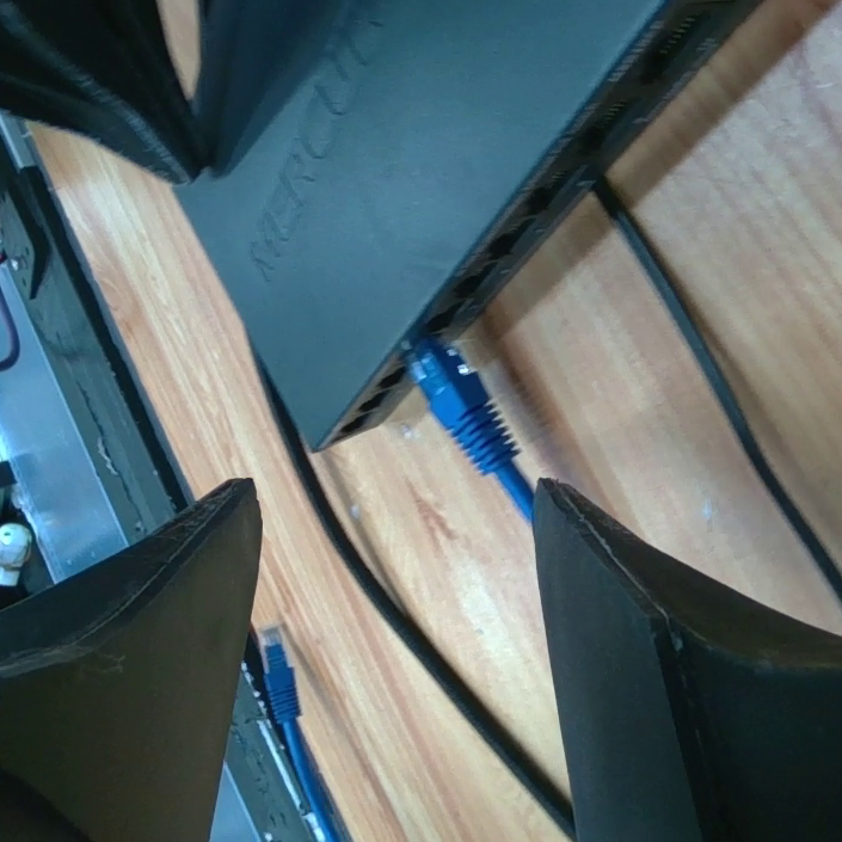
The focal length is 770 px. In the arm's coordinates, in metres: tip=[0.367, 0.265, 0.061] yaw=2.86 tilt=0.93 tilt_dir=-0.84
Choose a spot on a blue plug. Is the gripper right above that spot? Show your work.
Blue plug: pixel (449, 385)
Where the gripper would land: (518, 439)
Gap right in the image ≈ -0.015 m
Gap up in the image ≈ 0.009 m
Image right, in the arm's axes = (cos(yaw), sin(yaw)) = (cos(2.86), sin(2.86)) = (-0.961, 0.278)
Image up, in the arm's axes = (-sin(yaw), cos(yaw)) = (-0.278, -0.961)
Move = gap right × image right + gap up × image up = -0.015 × (-0.961, 0.278) + 0.009 × (-0.278, -0.961) = (0.012, -0.013) m
New position = tip + move = (0.367, 0.265) + (0.012, -0.013) = (0.379, 0.252) m
Length of the move = √(0.012² + (-0.013)²) = 0.018 m
Lined up (within 0.02 m)? 0.018 < 0.02, so yes
